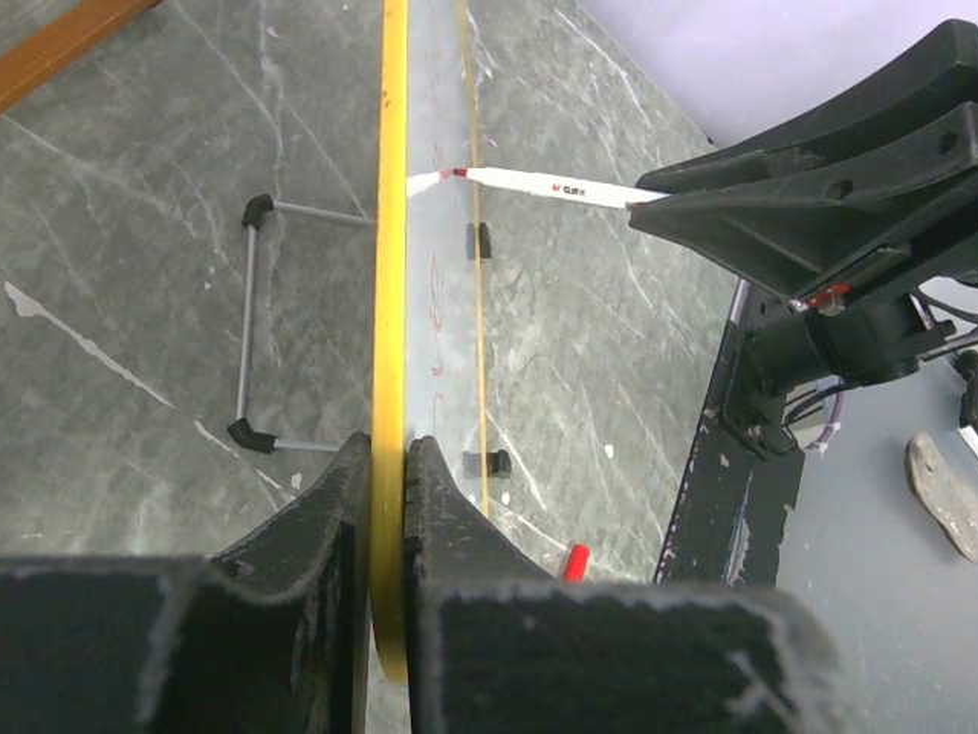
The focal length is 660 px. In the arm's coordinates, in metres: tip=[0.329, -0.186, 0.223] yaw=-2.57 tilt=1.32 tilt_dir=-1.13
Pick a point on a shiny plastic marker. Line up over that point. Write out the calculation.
Shiny plastic marker: at (557, 187)
Spot straight below the gripper: (200, 555)
Offset right in the picture ≈ 0.098 m
Offset up in the picture ≈ 0.145 m
Picture right, in the arm's axes = (cos(yaw), sin(yaw)) = (cos(-2.57), sin(-2.57)) = (-0.841, -0.541)
Picture up, in the arm's axes = (-sin(yaw), cos(yaw)) = (0.541, -0.841)
Move = offset right · picture right + offset up · picture up = 0.098 · (-0.841, -0.541) + 0.145 · (0.541, -0.841) = (-0.004, -0.175) m
Target = tip + move = (0.329, -0.186) + (-0.004, -0.175) = (0.325, -0.361) m
Length of the move = √((-0.004)² + (-0.175)²) = 0.175 m
Lined up to begin with (within 0.02 m)? 0.175 ≥ 0.02, so no
